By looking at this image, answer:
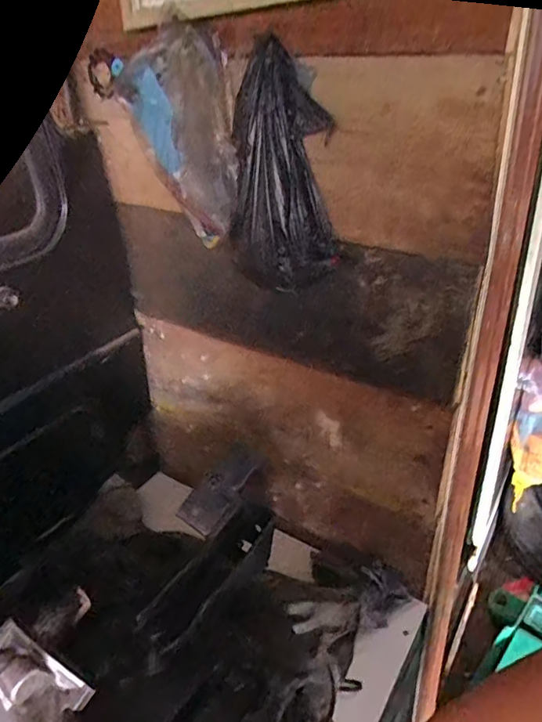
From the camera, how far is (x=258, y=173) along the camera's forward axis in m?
0.596

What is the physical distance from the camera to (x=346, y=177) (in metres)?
0.551

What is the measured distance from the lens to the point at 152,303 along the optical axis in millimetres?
840

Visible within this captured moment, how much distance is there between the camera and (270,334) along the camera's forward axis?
71.5 centimetres

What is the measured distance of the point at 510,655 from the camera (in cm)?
126.5

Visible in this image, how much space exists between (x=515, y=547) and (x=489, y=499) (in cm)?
22.9

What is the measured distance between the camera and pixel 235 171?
0.605 m

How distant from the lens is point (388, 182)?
1.743ft

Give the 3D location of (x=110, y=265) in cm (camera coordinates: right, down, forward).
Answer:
(-25.5, -15.3, 83.8)

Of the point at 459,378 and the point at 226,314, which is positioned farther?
the point at 226,314

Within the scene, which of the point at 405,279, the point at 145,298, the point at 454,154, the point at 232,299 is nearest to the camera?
the point at 454,154

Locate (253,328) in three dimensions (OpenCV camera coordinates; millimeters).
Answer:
(-24, -45, 729)

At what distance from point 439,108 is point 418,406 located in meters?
0.331

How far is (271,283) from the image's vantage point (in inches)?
25.76

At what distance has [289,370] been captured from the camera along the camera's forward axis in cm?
73.3

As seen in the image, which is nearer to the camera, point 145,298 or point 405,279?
point 405,279

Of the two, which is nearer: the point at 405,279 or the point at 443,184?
the point at 443,184

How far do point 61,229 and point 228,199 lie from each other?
9.85 inches

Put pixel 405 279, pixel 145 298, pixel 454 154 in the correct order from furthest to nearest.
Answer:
pixel 145 298 → pixel 405 279 → pixel 454 154

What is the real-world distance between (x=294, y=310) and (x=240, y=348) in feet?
0.463

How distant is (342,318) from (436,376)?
12.9 centimetres

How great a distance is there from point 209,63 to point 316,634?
0.713 meters

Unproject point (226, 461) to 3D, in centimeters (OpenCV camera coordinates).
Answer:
(-7.8, 17.8, 93.1)
